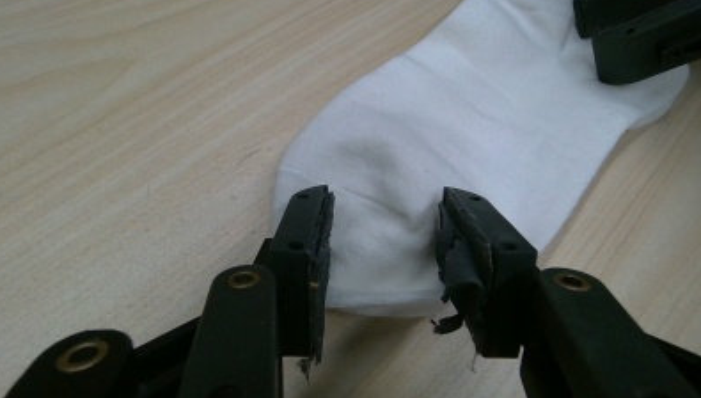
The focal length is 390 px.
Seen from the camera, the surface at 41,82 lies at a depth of 12.9 cm.
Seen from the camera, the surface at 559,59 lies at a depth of 16.2 cm.
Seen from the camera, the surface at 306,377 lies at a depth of 9.8 cm.
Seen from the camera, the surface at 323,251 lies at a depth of 8.2 cm.
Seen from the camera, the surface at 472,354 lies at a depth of 10.6 cm.
